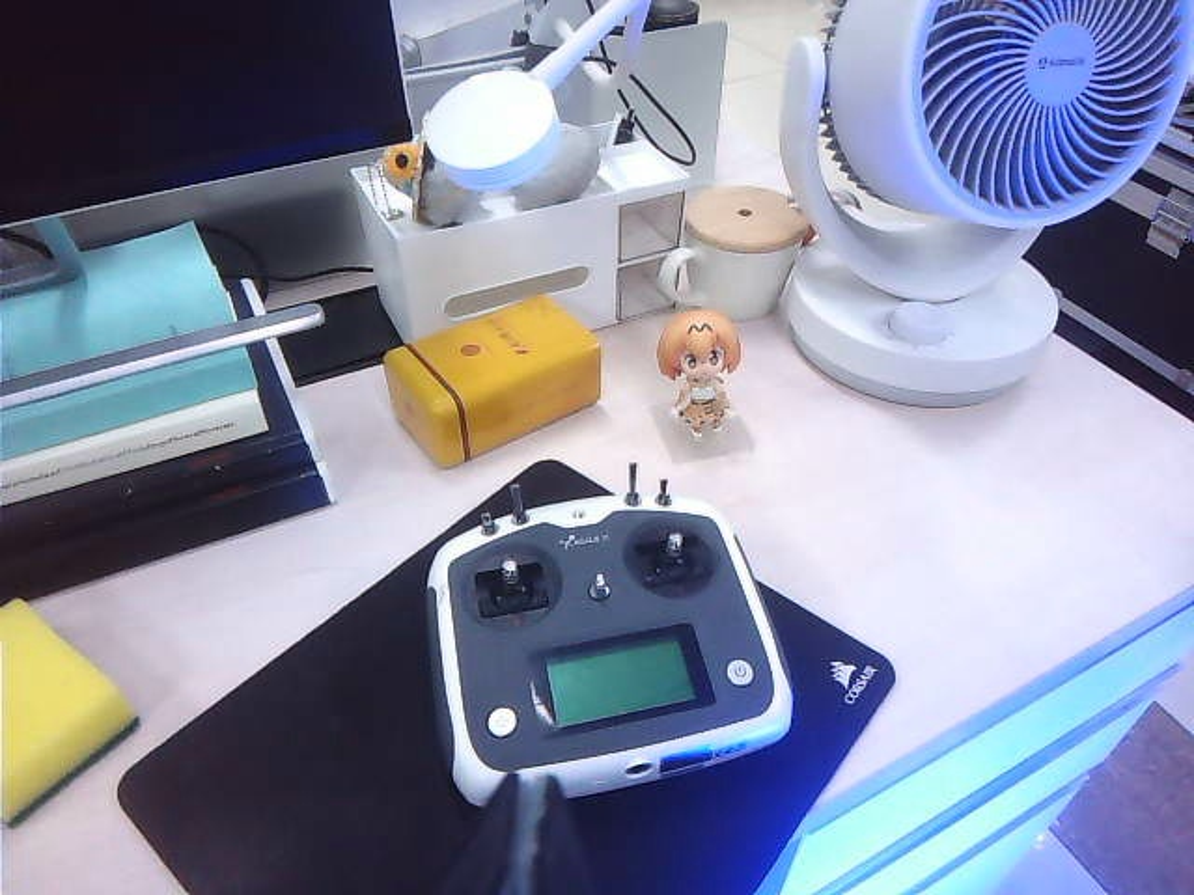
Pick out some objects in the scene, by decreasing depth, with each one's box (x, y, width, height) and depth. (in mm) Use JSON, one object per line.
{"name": "white mug", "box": [657, 233, 141, 88], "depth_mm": 700}
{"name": "white desk organizer", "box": [353, 142, 335, 199], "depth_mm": 669}
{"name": "book", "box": [0, 224, 256, 237], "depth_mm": 574}
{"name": "yellow box", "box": [382, 296, 219, 170], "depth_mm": 564}
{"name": "anime figurine", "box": [657, 310, 84, 128], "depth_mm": 559}
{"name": "book", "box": [0, 388, 267, 117], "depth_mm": 531}
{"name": "white fan", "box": [782, 0, 412, 406], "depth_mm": 513}
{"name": "black monitor", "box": [0, 0, 410, 226], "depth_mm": 462}
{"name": "black mouse pad", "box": [119, 461, 775, 434], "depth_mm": 427}
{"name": "white remote controller", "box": [427, 464, 366, 342], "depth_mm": 425}
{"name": "yellow sponge", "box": [0, 600, 136, 222], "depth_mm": 420}
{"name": "white desk lamp", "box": [423, 0, 226, 192], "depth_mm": 397}

